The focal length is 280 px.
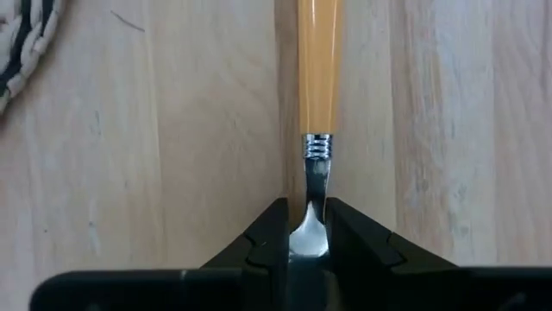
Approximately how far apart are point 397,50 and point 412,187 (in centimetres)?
5.7

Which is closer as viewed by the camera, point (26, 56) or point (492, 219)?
point (26, 56)

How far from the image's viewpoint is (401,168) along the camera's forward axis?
11.6 cm

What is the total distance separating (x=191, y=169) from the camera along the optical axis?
0.106 m

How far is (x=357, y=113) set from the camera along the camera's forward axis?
11.3cm

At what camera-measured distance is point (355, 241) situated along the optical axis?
7.4cm

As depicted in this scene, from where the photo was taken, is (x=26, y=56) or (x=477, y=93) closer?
(x=26, y=56)

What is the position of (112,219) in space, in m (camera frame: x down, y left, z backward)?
(0.023, 0.062, -0.104)

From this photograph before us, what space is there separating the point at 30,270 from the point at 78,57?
8.0cm

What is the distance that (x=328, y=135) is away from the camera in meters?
0.101

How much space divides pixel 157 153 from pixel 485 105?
137 millimetres

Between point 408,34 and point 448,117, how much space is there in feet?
0.125

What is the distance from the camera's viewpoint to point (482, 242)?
0.399 feet

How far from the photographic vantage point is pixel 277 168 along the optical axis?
0.361ft

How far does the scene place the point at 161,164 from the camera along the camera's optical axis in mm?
105

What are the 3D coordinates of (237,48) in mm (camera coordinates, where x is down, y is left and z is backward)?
(-42, 15, -106)

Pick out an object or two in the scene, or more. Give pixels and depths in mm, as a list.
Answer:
- yellow-handled spoon (319,79): 100 mm
